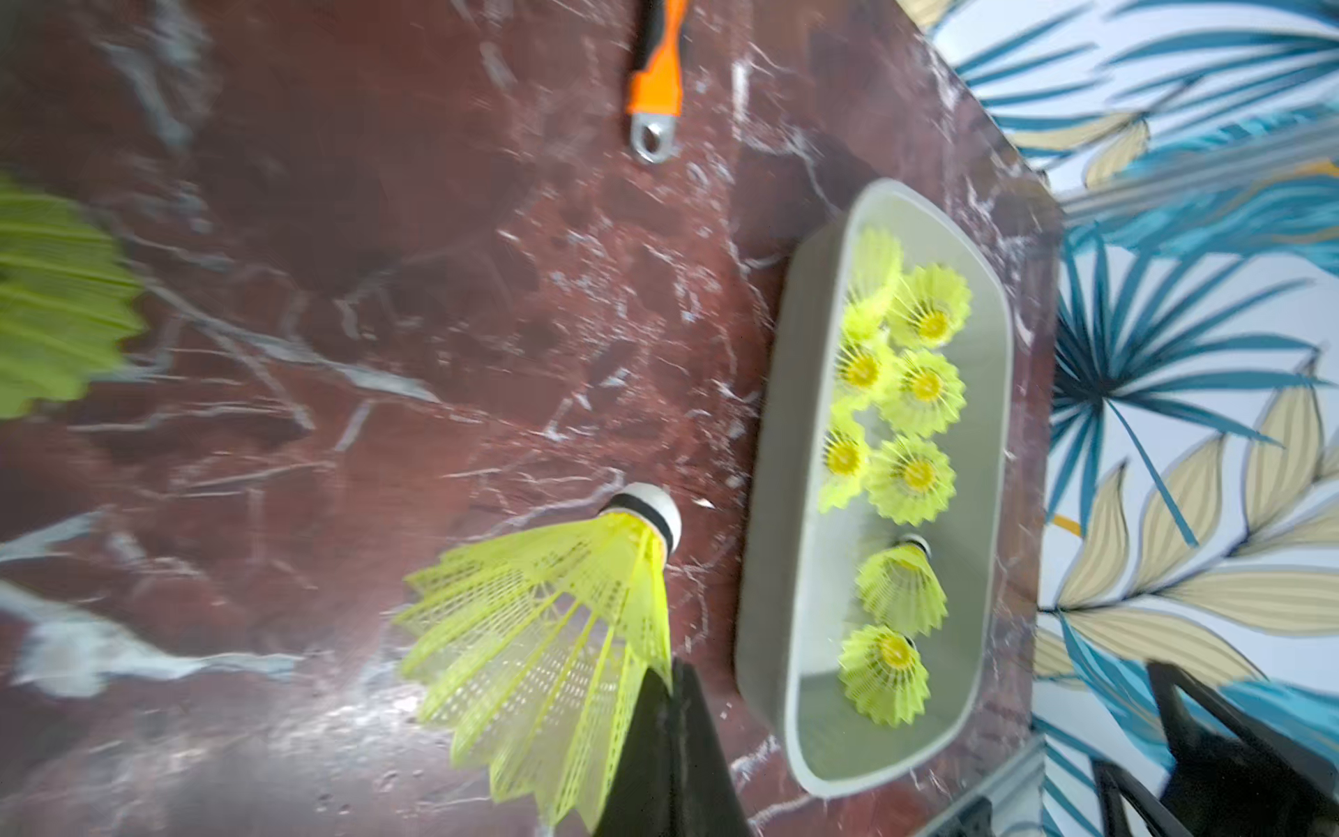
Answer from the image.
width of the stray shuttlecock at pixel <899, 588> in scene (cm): 5.9
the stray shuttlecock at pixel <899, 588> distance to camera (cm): 37.8
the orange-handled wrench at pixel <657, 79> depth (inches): 9.6
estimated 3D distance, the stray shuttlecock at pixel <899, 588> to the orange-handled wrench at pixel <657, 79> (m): 0.375
